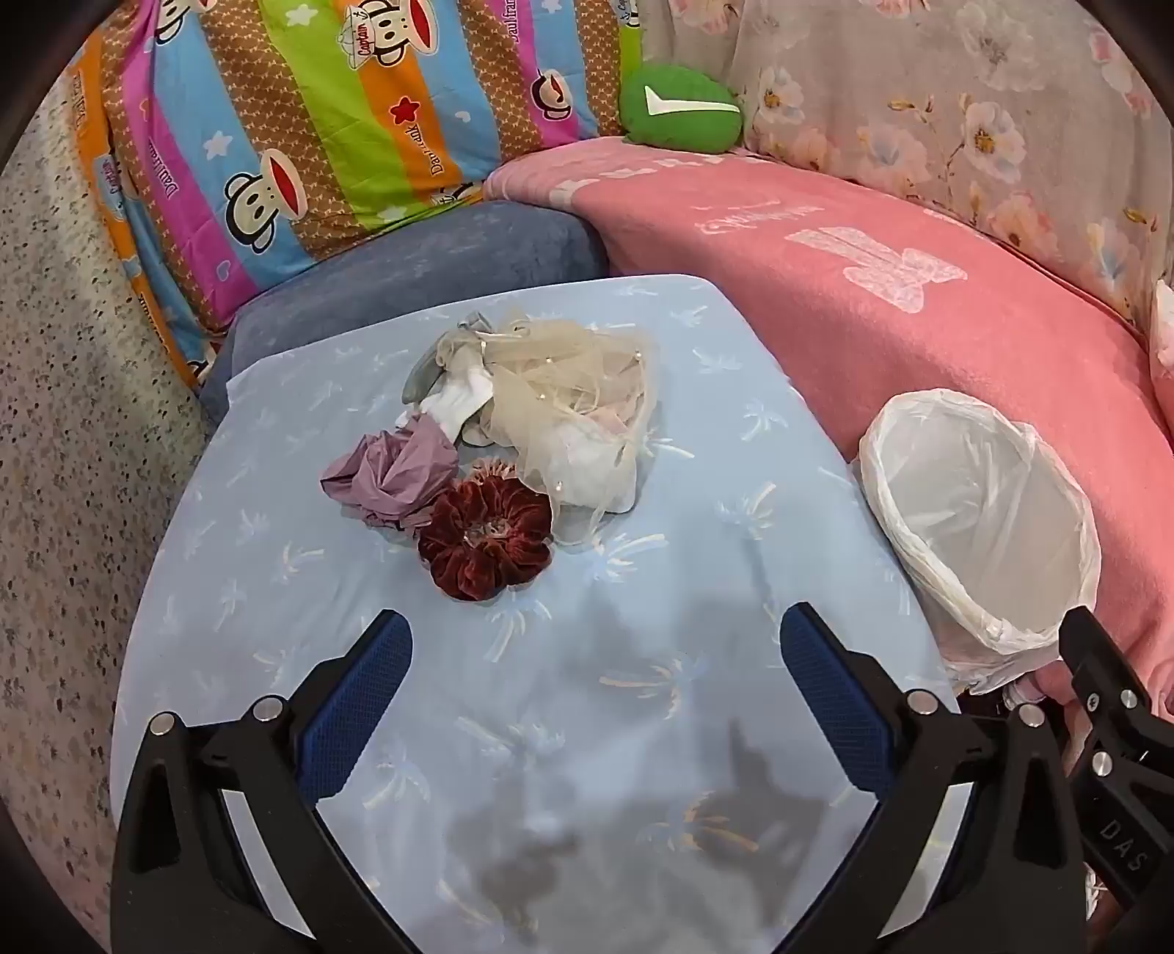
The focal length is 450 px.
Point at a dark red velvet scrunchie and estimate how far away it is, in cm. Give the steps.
Location: (486, 541)
Endpoints: (437, 586), (532, 490)
Size in pixels = √((532 - 437)² + (586 - 490)²) = 135 px
Real size ≈ 8.3 cm
Distance = focal length × real size / size in pixels = 450 × 8.3 / 135 = 27.7 cm
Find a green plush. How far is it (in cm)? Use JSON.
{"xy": [679, 111], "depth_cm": 91.0}
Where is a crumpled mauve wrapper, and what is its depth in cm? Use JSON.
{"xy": [393, 474], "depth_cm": 26.7}
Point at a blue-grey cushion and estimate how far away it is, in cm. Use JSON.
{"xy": [412, 272], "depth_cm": 66.8}
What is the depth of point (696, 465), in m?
0.319
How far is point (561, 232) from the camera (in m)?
0.749
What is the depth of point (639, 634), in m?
0.241
